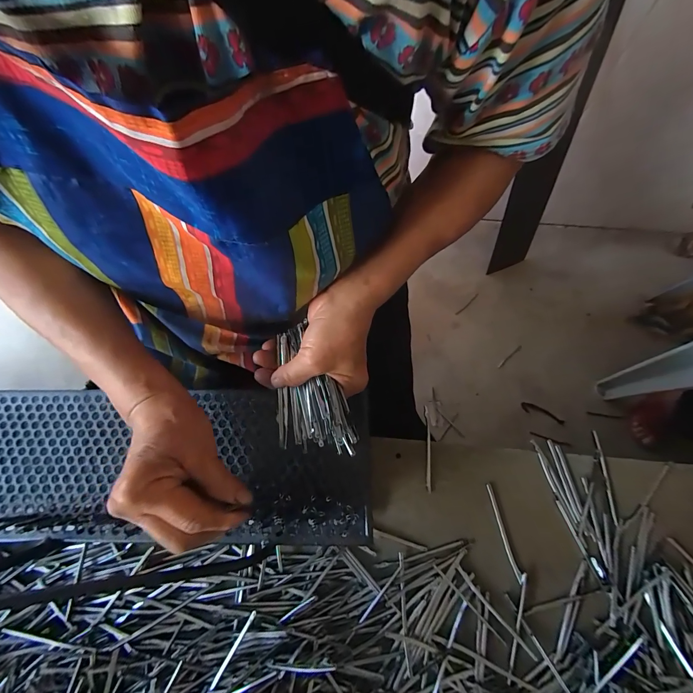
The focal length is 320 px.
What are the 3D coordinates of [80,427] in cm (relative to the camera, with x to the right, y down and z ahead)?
(-27.7, 8.4, 33.6)

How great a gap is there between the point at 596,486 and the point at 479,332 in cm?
67.0

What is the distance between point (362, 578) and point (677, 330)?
1.24m

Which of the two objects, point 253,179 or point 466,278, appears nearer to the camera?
point 253,179

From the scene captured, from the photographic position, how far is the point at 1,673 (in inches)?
12.85

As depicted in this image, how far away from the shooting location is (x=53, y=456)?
0.33m

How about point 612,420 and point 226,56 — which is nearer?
point 226,56

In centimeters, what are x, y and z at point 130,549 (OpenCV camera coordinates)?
(-25.1, 23.6, 37.4)

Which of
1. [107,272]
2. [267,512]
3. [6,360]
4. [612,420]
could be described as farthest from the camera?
[6,360]

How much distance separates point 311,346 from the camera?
0.863 ft

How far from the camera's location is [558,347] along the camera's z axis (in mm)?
1058

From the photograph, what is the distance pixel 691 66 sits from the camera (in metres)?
0.72

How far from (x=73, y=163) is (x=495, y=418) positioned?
3.255ft

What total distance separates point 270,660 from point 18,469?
0.32 m

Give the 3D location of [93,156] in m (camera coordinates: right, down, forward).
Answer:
(-0.127, -0.096, 0.162)

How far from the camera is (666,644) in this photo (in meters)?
0.32

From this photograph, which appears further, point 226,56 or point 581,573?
point 581,573

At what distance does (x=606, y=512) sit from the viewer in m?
0.37

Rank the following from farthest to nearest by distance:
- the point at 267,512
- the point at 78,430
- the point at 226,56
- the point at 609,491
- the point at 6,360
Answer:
1. the point at 6,360
2. the point at 609,491
3. the point at 78,430
4. the point at 267,512
5. the point at 226,56

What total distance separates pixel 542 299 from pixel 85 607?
4.345 ft

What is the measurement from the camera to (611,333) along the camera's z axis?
102.9cm

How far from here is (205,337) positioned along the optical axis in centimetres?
37.6

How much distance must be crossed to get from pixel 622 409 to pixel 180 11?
1.20m
